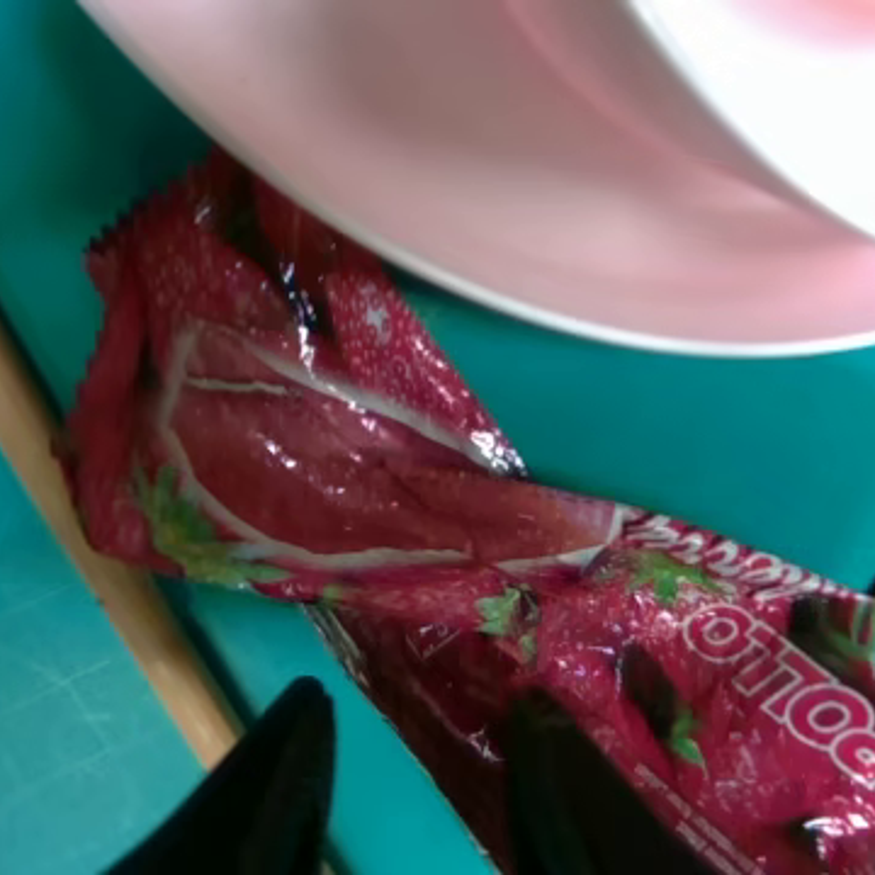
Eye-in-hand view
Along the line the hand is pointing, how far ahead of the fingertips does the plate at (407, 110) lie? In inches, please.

1.2 in

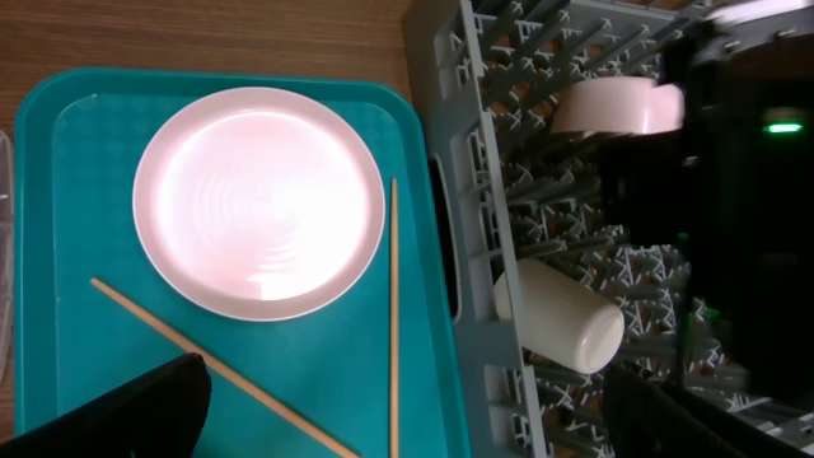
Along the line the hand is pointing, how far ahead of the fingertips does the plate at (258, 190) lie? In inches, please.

9.7 in

